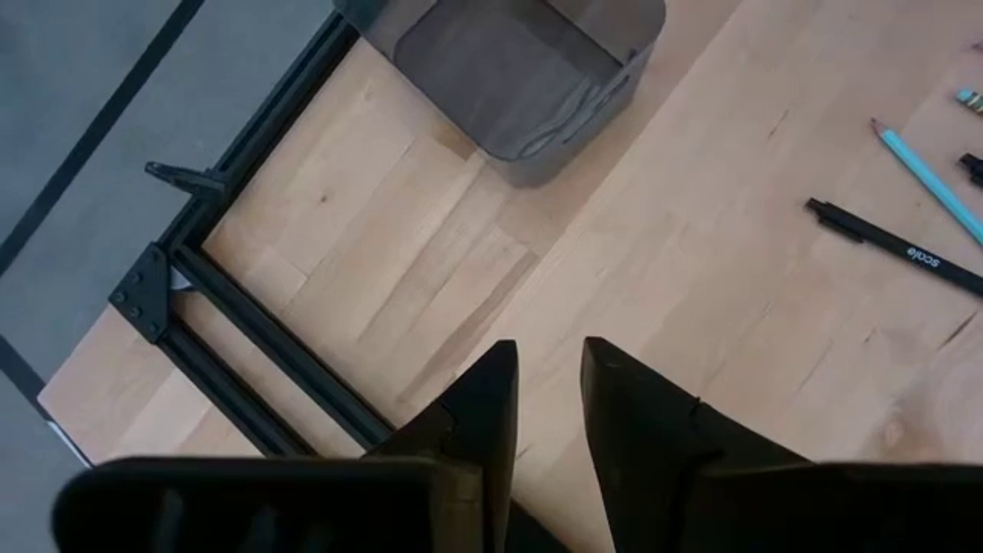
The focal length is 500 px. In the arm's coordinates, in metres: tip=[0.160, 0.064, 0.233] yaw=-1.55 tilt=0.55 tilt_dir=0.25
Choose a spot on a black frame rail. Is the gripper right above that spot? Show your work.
Black frame rail: pixel (175, 255)
Spot straight below the gripper: (561, 373)
Gap right in the image ≈ -0.305 m
Gap up in the image ≈ 0.093 m
Image right, in the arm's axes = (cos(yaw), sin(yaw)) = (cos(-1.55), sin(-1.55)) = (0.021, -1.000)
Image up, in the arm's axes = (-sin(yaw), cos(yaw)) = (1.000, 0.021)
Move = gap right × image right + gap up × image up = -0.305 × (0.021, -1.000) + 0.093 × (1.000, 0.021) = (0.087, 0.307) m
Target = tip + move = (0.160, 0.064) + (0.087, 0.307) = (0.247, 0.371) m
Length of the move = √(0.087² + 0.307²) = 0.319 m
Lined up (within 0.02 m)? 0.319 ≥ 0.02, so no
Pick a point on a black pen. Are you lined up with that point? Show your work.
Black pen: pixel (837, 220)
Spot straight below the gripper: (561, 373)
Gap right in the image ≈ 0.182 m
Gap up in the image ≈ 0.096 m
Image right, in the arm's axes = (cos(yaw), sin(yaw)) = (cos(-1.55), sin(-1.55)) = (0.021, -1.000)
Image up, in the arm's axes = (-sin(yaw), cos(yaw)) = (1.000, 0.021)
Move = gap right × image right + gap up × image up = 0.182 × (0.021, -1.000) + 0.096 × (1.000, 0.021) = (0.100, -0.180) m
Target = tip + move = (0.160, 0.064) + (0.100, -0.180) = (0.260, -0.116) m
Length of the move = √(0.100² + (-0.180)²) = 0.206 m
Lined up (within 0.02 m)? 0.206 ≥ 0.02, so no
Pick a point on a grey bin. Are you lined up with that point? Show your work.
Grey bin: pixel (527, 66)
Spot straight below the gripper: (561, 373)
Gap right in the image ≈ -0.019 m
Gap up in the image ≈ 0.232 m
Image right, in the arm's axes = (cos(yaw), sin(yaw)) = (cos(-1.55), sin(-1.55)) = (0.021, -1.000)
Image up, in the arm's axes = (-sin(yaw), cos(yaw)) = (1.000, 0.021)
Move = gap right × image right + gap up × image up = -0.019 × (0.021, -1.000) + 0.232 × (1.000, 0.021) = (0.232, 0.024) m
Target = tip + move = (0.160, 0.064) + (0.232, 0.024) = (0.392, 0.088) m
Length of the move = √(0.232² + 0.024²) = 0.233 m
Lined up (within 0.02 m)? 0.233 ≥ 0.02, so no
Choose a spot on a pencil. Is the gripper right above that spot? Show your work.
Pencil: pixel (906, 154)
Spot straight below the gripper: (561, 373)
Gap right in the image ≈ 0.229 m
Gap up in the image ≈ 0.139 m
Image right, in the arm's axes = (cos(yaw), sin(yaw)) = (cos(-1.55), sin(-1.55)) = (0.021, -1.000)
Image up, in the arm's axes = (-sin(yaw), cos(yaw)) = (1.000, 0.021)
Move = gap right × image right + gap up × image up = 0.229 × (0.021, -1.000) + 0.139 × (1.000, 0.021) = (0.144, -0.226) m
Target = tip + move = (0.160, 0.064) + (0.144, -0.226) = (0.304, -0.162) m
Length of the move = √(0.144² + (-0.226)²) = 0.268 m
Lined up (within 0.02 m)? 0.268 ≥ 0.02, so no
